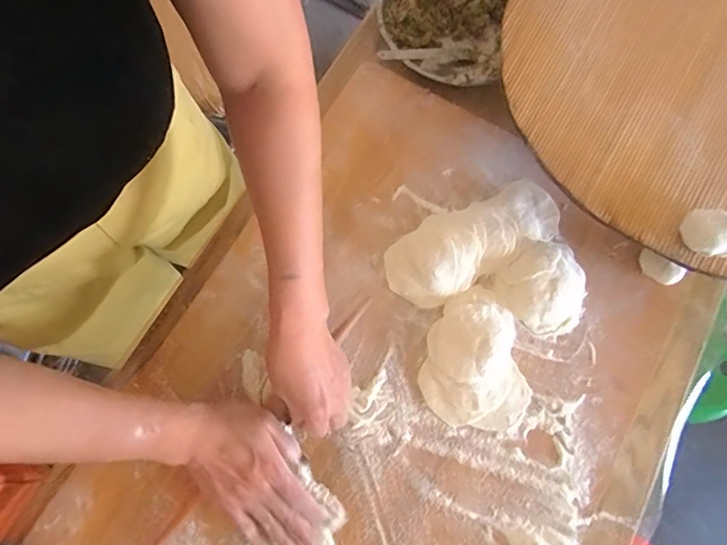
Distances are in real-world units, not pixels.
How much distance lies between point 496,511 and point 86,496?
1.430ft

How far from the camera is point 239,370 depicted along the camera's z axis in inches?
22.55

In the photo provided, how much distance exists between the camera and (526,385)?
573mm

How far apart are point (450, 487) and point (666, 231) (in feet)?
1.139

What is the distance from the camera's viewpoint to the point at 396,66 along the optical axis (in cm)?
67.4

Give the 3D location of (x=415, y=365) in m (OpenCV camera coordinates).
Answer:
(0.059, 0.106, 0.578)

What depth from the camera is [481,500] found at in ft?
1.771

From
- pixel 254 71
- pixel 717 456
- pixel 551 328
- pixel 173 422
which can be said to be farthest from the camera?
pixel 717 456

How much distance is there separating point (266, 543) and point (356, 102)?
521mm

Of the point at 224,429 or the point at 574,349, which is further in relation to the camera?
the point at 574,349

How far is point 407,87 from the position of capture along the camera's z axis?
2.204 ft

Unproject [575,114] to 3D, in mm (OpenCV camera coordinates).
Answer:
(232, -174, 556)

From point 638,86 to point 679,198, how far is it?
0.460 feet

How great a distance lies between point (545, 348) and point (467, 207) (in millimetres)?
191

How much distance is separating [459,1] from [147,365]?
2.055ft

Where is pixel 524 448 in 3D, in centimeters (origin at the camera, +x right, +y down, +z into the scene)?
(17.6, 19.2, 55.5)

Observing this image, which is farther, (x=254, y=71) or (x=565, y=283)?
(x=565, y=283)

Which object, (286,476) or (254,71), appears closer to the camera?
(254,71)

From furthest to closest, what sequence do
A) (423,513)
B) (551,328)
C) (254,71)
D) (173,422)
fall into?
1. (551,328)
2. (423,513)
3. (173,422)
4. (254,71)

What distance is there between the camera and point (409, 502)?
538 millimetres

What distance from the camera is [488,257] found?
59.8cm

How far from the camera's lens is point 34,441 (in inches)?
14.91

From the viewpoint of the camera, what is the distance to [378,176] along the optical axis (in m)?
0.634
